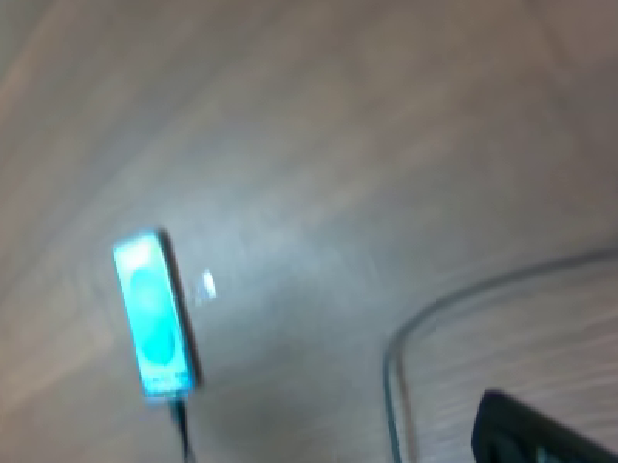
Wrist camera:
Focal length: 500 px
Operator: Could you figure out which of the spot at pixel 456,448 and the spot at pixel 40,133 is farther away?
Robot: spot at pixel 40,133
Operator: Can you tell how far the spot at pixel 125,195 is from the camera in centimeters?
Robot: 47.3
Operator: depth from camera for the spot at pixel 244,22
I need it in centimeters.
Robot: 39.5
